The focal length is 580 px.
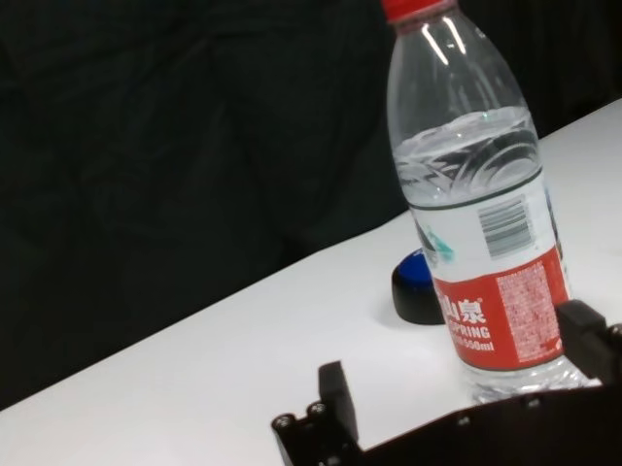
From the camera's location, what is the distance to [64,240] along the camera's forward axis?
1.758 feet

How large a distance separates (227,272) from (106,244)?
0.425 feet

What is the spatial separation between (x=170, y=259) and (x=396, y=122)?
38.0 centimetres

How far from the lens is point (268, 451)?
1.171ft

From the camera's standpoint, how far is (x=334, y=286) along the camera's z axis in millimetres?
553

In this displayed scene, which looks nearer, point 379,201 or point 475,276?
point 475,276

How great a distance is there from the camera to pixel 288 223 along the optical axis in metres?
0.658

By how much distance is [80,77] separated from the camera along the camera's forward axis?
508 mm

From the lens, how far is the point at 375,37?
0.625 m

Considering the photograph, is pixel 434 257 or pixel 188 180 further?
pixel 188 180

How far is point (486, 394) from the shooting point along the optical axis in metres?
0.304

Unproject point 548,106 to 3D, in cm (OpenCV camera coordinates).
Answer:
(30.9, -18.4, 78.9)

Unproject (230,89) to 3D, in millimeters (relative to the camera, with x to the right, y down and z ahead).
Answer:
(-88, -156, 591)

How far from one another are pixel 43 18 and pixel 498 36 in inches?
19.43

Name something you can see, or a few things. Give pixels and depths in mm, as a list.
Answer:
- bottle [476,194]: 256 mm

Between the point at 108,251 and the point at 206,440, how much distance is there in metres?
0.242

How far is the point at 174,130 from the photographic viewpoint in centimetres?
56.5

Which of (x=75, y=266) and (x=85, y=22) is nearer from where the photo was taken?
(x=85, y=22)
